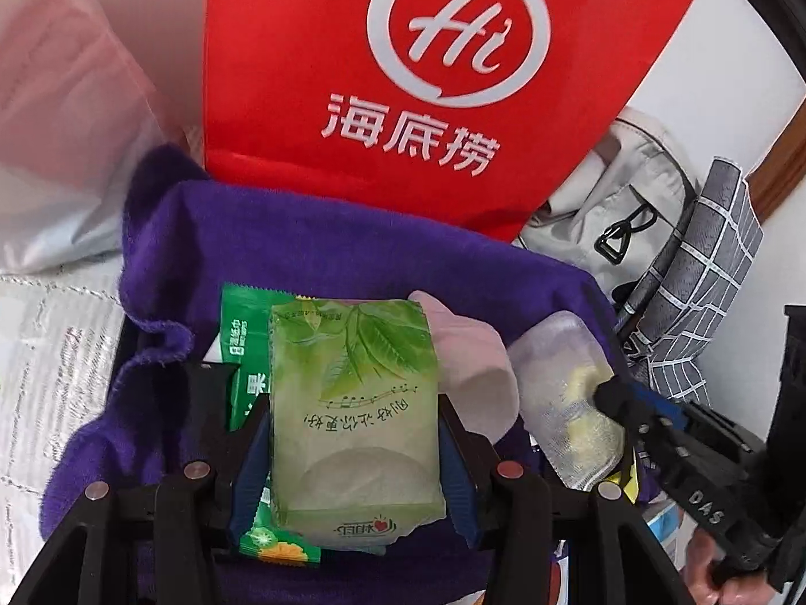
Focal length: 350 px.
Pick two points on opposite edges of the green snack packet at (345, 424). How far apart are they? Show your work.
True size ≈ 4.8 cm
Opposite edges: (272, 425), (437, 423)
Size in the image = √((437 - 272)² + (425 - 423)²) = 165 px
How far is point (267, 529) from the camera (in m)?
0.127
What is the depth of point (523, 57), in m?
0.118
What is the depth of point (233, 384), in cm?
13.5
